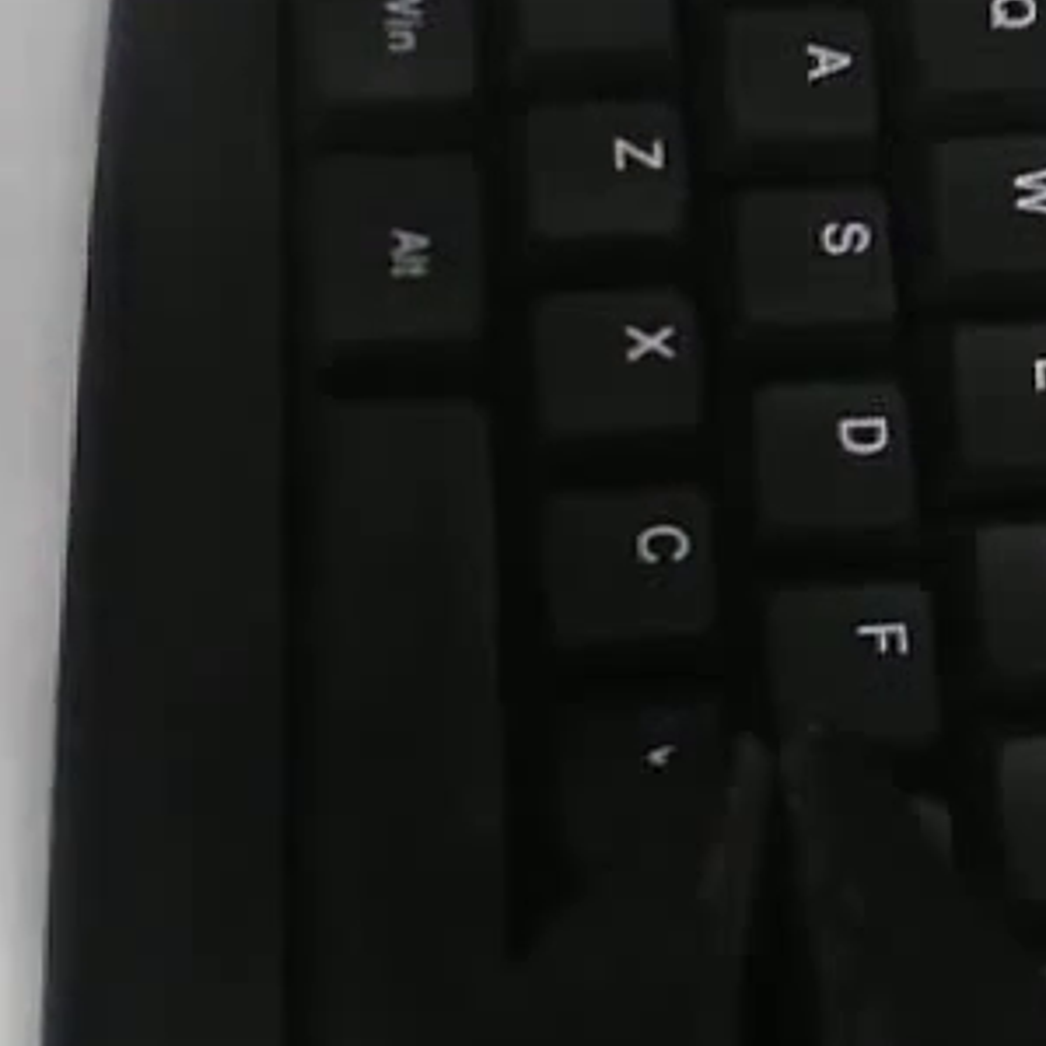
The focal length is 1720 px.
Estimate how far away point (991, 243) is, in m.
0.16
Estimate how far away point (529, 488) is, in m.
0.15
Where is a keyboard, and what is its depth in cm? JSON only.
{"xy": [858, 218], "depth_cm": 16.1}
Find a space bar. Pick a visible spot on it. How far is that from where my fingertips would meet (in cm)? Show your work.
Where the fingertips would meet: pixel (771, 950), depth ≈ 12.0 cm
Space bar: pixel (397, 921), depth ≈ 14.3 cm
Ahead = object depth − fingertip depth = 14.3 − 12.0 = 2.3 cm
Right of the fingertips ≈ -3.1 cm
Down from the fingertips ≈ 0.4 cm
Total distance = √(ahead² + right² + down²) = √(2.3² + (-3.1)² + 0.4²) = 3.9 cm
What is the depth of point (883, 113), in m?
0.17
